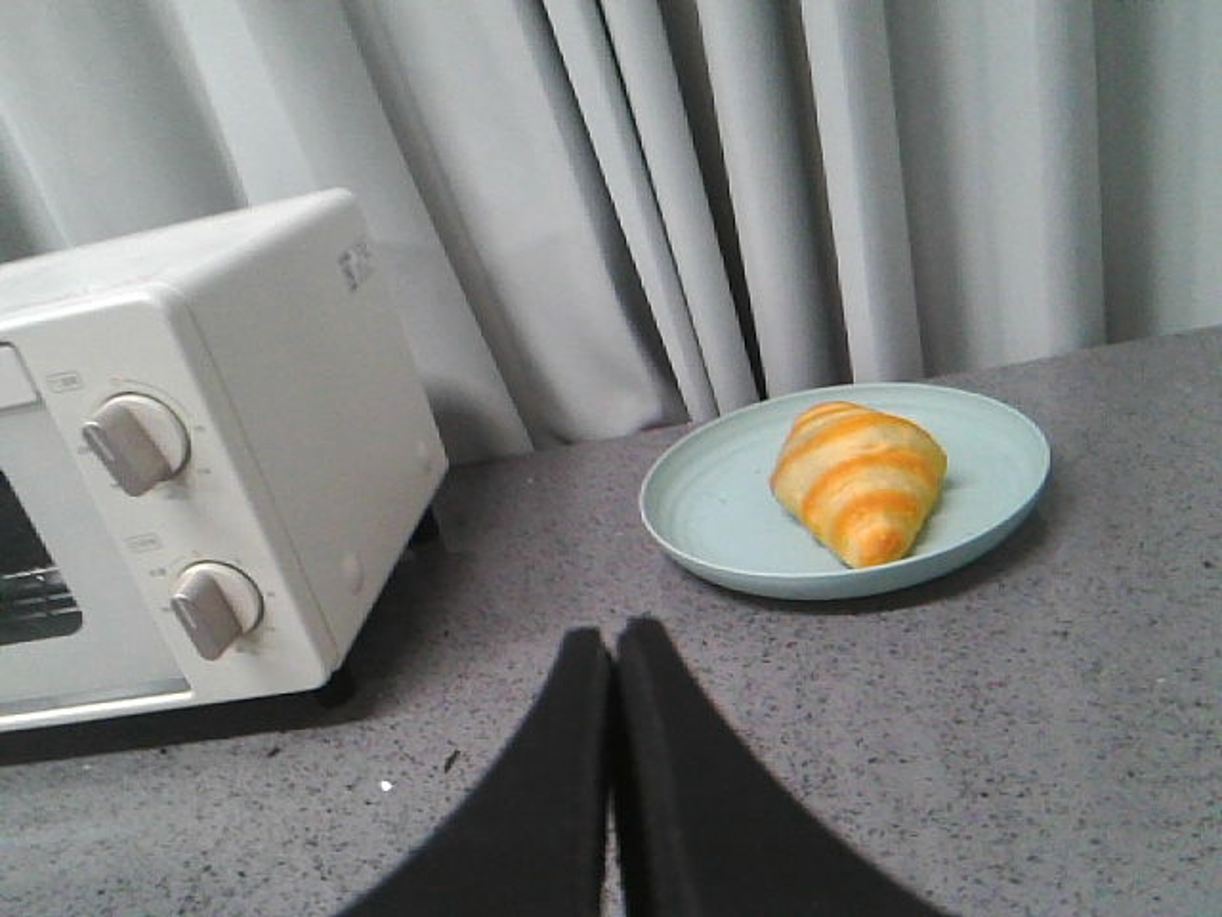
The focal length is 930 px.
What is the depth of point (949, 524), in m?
0.439
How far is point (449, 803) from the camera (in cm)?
36.0
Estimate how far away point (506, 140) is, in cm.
60.2
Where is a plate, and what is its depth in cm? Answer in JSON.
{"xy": [711, 511], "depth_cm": 50.5}
